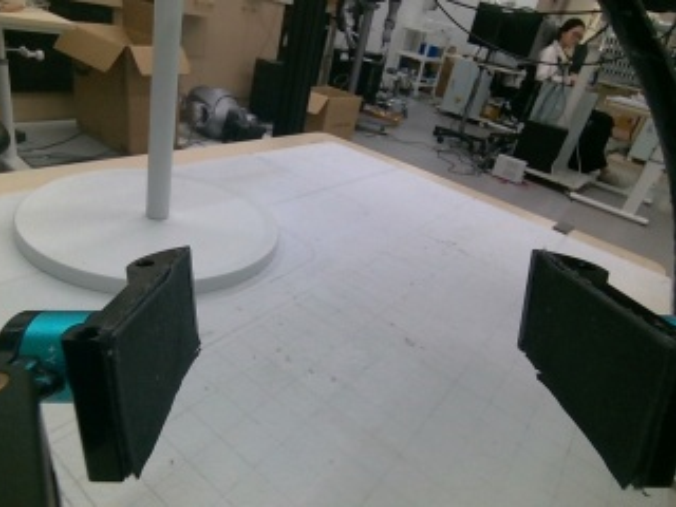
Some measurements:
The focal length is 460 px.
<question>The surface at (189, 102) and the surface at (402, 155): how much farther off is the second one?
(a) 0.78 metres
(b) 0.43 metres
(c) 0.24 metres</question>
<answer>a</answer>
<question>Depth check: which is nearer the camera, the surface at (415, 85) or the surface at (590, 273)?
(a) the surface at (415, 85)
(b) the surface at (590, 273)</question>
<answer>b</answer>
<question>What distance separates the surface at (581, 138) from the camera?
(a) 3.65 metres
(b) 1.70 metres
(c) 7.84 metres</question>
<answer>a</answer>
